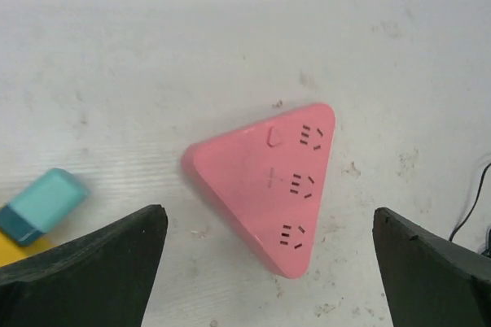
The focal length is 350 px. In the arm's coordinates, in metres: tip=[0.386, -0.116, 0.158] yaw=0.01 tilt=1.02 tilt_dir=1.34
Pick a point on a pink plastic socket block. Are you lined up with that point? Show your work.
Pink plastic socket block: at (255, 168)
Spot straight below the gripper: (207, 208)
Offset right in the image: about 0.028 m
Offset up in the image: about 0.031 m
Image right, in the arm's axes = (cos(yaw), sin(yaw)) = (cos(0.01), sin(0.01)) = (1.000, 0.010)
Image up, in the arm's axes = (-sin(yaw), cos(yaw)) = (-0.010, 1.000)
Move = offset right * image right + offset up * image up = 0.028 * (1.000, 0.010) + 0.031 * (-0.010, 1.000) = (0.028, 0.031) m
New position = tip + move = (0.386, -0.116) + (0.028, 0.031) = (0.414, -0.085) m
Length of the move = sqrt(0.028^2 + 0.031^2) = 0.042 m
Lined up (within 0.02 m)? 0.042 >= 0.02, so no
